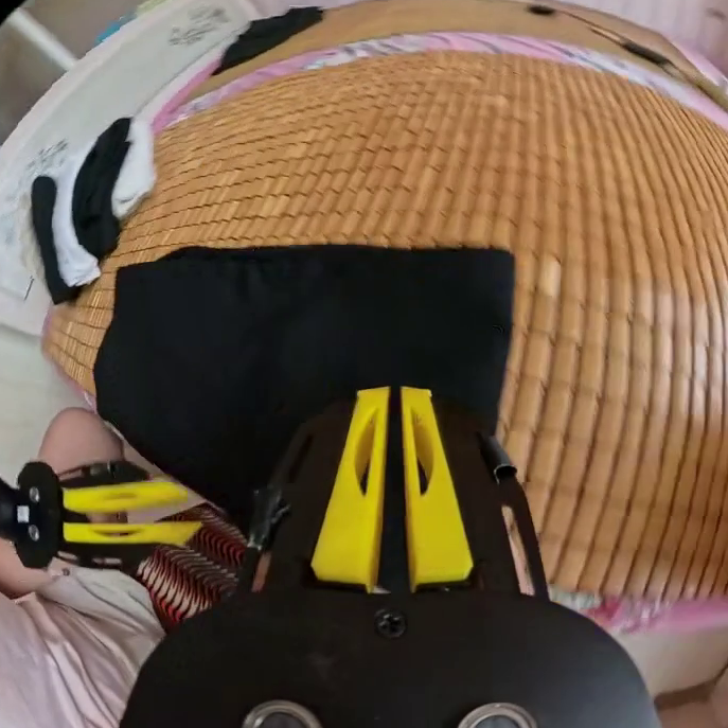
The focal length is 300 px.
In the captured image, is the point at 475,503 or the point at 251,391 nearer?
the point at 475,503

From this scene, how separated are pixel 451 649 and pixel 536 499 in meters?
0.229

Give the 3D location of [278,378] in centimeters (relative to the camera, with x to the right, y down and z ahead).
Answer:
(-9.0, 1.4, 30.6)

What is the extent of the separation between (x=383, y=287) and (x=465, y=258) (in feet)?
0.291

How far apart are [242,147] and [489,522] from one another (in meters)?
0.703

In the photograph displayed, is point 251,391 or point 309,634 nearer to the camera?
point 309,634

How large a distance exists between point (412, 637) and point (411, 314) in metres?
0.265

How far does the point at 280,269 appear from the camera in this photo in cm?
34.6

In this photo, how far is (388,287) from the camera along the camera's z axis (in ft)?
0.974

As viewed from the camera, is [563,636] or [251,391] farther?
[251,391]

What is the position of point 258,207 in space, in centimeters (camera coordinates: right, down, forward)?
(-16.5, -24.1, 41.8)

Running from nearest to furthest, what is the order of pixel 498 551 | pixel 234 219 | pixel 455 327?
pixel 498 551 < pixel 455 327 < pixel 234 219

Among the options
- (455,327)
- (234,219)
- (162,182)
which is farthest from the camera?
(162,182)

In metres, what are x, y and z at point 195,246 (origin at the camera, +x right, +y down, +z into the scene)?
(-0.278, -0.196, 0.437)

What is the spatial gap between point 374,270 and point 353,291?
32 mm

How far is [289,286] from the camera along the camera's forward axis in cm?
33.3

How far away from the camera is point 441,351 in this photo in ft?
0.865

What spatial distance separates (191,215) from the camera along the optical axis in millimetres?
481

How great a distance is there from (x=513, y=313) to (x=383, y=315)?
12.5 cm

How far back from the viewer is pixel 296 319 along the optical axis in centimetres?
31.8

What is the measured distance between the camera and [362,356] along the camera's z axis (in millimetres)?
283

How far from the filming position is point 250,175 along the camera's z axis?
0.453 m

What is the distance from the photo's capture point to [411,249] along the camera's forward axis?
0.993 feet
